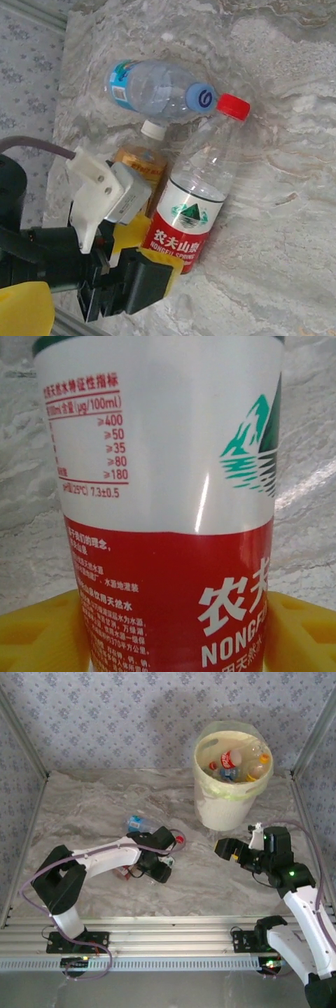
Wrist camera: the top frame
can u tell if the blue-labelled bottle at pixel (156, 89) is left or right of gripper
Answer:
left
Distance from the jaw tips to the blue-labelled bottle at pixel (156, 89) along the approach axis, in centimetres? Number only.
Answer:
32.0
